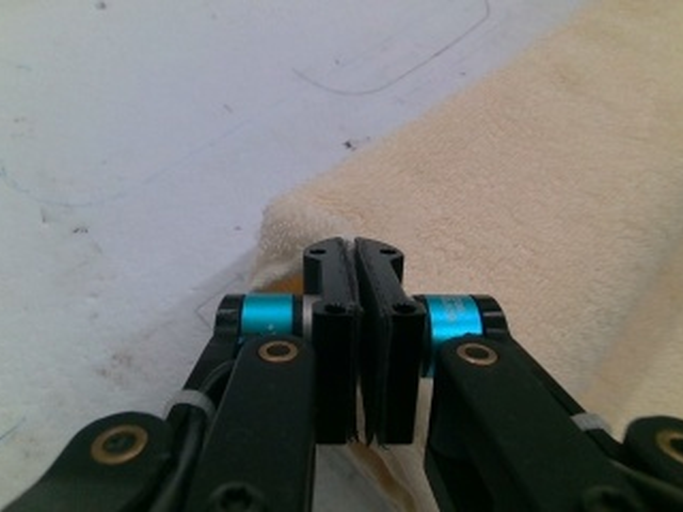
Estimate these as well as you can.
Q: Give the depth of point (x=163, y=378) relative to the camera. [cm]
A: 13.7 centimetres
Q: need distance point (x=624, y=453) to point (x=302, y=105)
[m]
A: 0.185 metres
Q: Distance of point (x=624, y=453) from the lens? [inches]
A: 2.4 inches
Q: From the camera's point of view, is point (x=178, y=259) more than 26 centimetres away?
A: nope
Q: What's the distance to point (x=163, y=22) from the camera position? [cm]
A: 22.9 centimetres
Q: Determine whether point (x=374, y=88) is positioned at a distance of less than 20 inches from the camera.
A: yep
